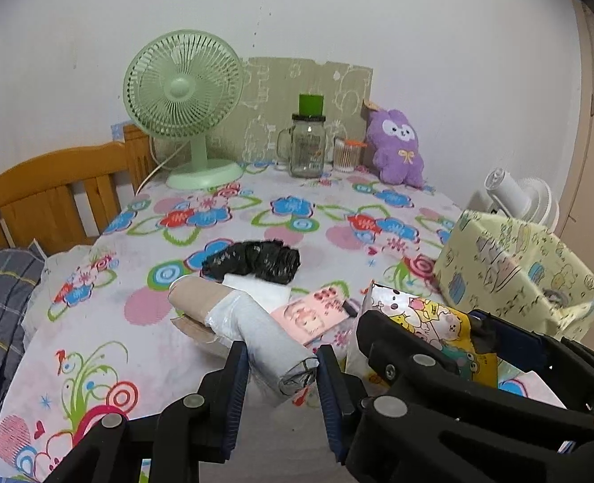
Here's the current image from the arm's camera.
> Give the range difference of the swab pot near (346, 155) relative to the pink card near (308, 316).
40.8 centimeters
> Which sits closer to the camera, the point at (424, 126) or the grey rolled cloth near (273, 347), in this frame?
the grey rolled cloth near (273, 347)
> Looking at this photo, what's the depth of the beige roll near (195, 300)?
12.8 centimeters
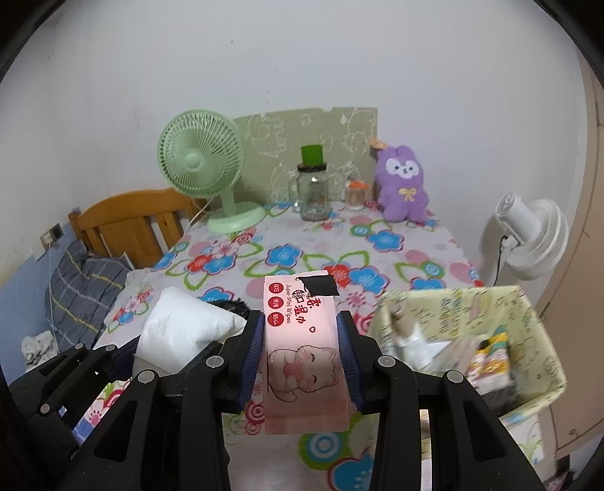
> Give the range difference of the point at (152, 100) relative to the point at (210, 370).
45.0 centimeters
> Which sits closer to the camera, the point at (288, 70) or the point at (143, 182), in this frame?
the point at (288, 70)
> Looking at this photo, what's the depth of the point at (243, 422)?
20.6 centimeters
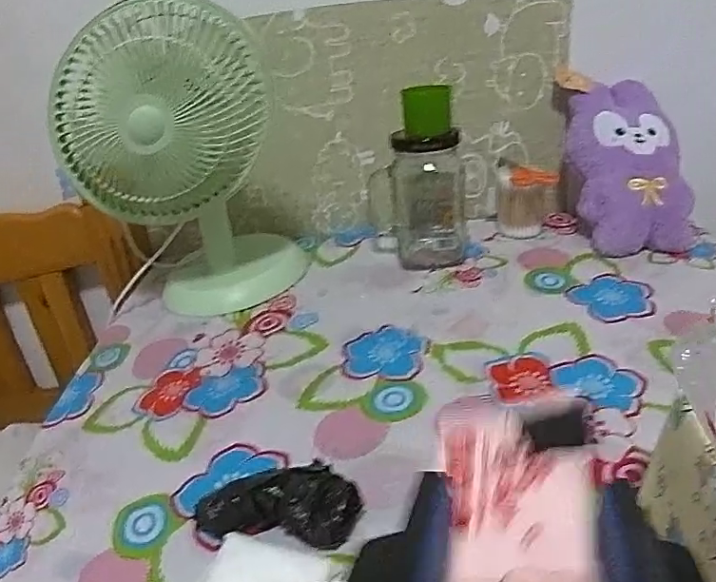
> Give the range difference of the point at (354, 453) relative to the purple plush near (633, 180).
-18.1 centimeters
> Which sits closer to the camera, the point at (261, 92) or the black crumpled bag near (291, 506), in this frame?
the black crumpled bag near (291, 506)
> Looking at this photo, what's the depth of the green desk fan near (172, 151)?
48.3 centimeters
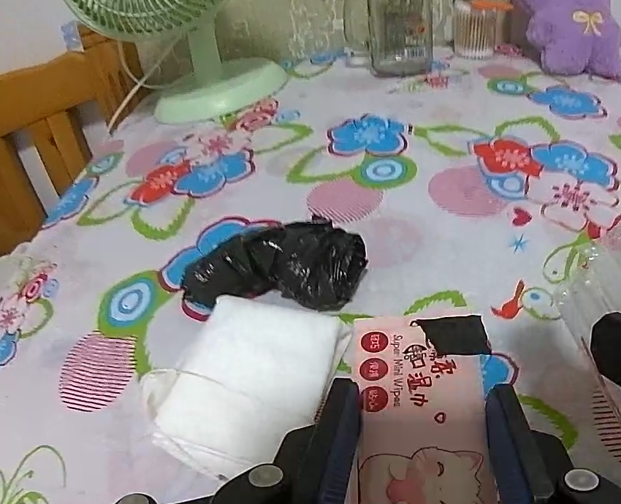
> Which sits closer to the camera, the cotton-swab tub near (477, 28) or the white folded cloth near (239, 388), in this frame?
the white folded cloth
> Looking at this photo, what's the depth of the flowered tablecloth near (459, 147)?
34.2 centimeters
